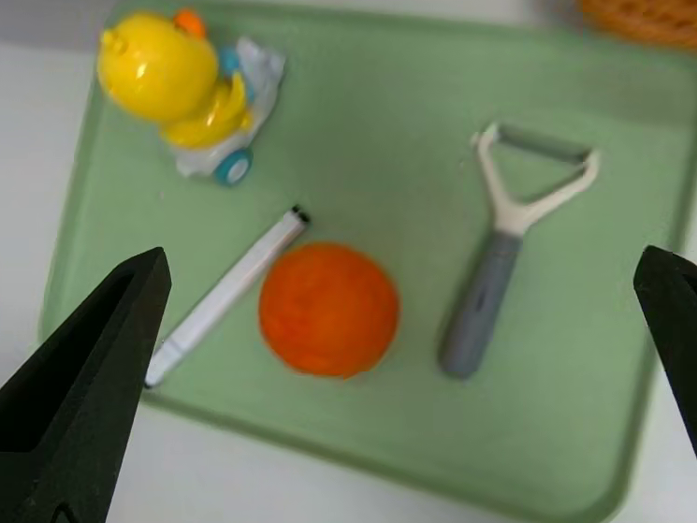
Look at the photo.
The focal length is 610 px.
> Can you tell how far pixel x=673, y=345 is from the camera in centimetres?
around 10.3 cm
> How far is it from pixel x=614, y=457 over to pixel x=261, y=316 in centimetres?
around 20.4 cm
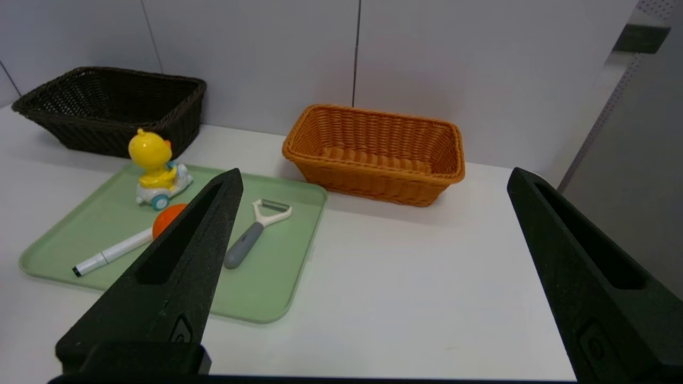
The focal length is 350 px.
> Can you tell how far pixel x=635, y=299 is from the camera in centimetres?
around 6.8 cm
> How far is it from pixel x=144, y=104 over to pixel x=20, y=164 in centimetres?
around 24.4 cm
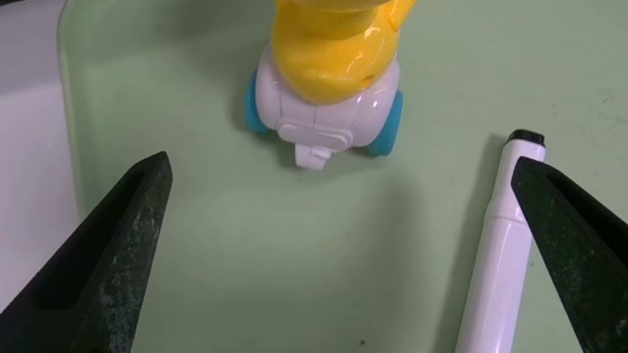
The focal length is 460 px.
> Can you tell how far pixel x=579, y=269 is from the camera in centimetres?
around 9.4 cm
> How far is it from pixel x=380, y=161 over to pixel x=447, y=311 in centimetres?
around 6.2 cm
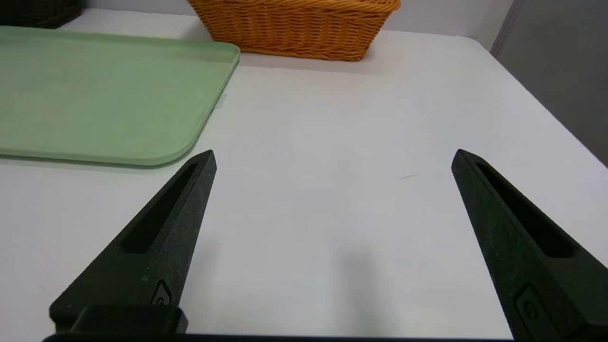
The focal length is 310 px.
> Can you tell how far pixel x=156, y=45 is from the camera in centimetres?
around 44.3 cm
> How far is it from pixel x=280, y=236 over to pixel x=308, y=36 in centimetres?
around 31.1 cm
